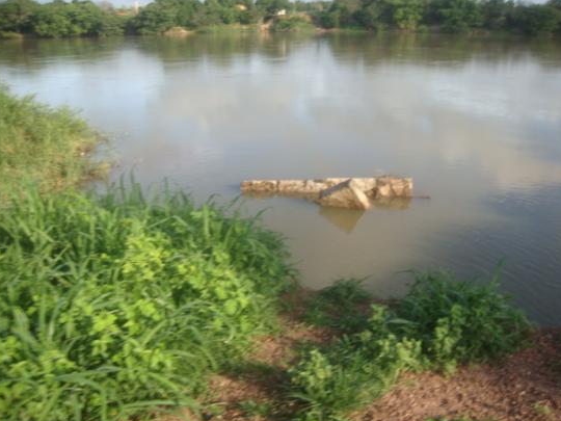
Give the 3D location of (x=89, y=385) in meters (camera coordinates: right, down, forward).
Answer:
(-0.71, 0.65, 1.92)

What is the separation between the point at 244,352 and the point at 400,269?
7.60 feet

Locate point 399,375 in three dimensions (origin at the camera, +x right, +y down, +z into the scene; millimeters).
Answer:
(564, 783, 2449)

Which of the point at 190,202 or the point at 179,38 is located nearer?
the point at 190,202

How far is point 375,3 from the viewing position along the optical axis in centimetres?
4189

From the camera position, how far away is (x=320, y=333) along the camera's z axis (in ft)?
9.66

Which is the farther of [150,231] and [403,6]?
[403,6]

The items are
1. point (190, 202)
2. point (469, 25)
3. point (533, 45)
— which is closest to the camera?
point (190, 202)

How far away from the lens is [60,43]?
31892 mm

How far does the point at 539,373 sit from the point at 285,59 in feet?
70.5

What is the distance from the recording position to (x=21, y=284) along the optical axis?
2434 millimetres

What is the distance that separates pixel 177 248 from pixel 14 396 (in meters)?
1.36

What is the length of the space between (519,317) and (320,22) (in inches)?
1817

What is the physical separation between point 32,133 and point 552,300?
22.2ft

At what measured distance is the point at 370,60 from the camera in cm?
2133

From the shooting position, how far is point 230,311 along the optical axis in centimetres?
250

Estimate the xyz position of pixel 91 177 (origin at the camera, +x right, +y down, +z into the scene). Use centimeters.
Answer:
(-262, -46, 724)

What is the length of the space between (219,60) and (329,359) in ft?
67.1

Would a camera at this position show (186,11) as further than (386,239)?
Yes

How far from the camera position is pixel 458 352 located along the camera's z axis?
2.59m

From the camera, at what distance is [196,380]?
7.54 feet

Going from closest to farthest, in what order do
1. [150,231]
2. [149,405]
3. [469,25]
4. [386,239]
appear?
[149,405], [150,231], [386,239], [469,25]

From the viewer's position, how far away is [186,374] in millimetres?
2319
